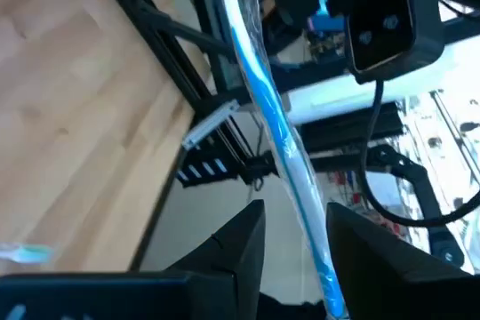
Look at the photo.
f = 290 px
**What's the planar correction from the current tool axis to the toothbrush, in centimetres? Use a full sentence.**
The gripper is lined up with the toothbrush once it moves 26.8 centimeters to the left and 13.5 centimeters down.

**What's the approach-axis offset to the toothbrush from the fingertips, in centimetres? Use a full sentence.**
Moving straight along its axis, the tool tip reaches the level of the toothbrush after 14.9 centimeters.

